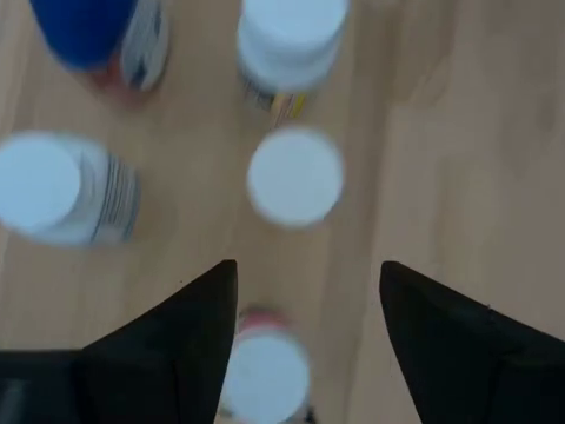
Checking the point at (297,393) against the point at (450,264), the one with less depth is the point at (297,393).
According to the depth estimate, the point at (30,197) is fifteen centimetres from the camera.
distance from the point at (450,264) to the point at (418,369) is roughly twenty-four centimetres
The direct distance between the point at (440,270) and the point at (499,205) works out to seven centimetres.
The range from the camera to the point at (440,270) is thirty centimetres.
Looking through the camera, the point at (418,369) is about nine centimetres away.
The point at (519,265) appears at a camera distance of thirty centimetres.
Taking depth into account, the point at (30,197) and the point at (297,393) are fourteen centimetres apart.
